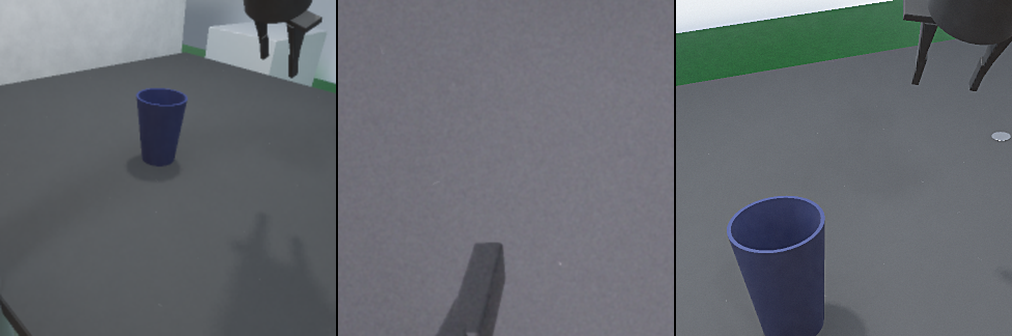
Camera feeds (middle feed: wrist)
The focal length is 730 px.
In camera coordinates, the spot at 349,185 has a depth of 37.8 centimetres.
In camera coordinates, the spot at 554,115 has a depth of 34.7 centimetres.
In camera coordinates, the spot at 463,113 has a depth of 36.3 centimetres.
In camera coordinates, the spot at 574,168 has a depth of 34.1 centimetres.
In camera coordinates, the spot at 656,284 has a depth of 32.1 centimetres.
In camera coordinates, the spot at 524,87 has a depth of 35.4 centimetres.
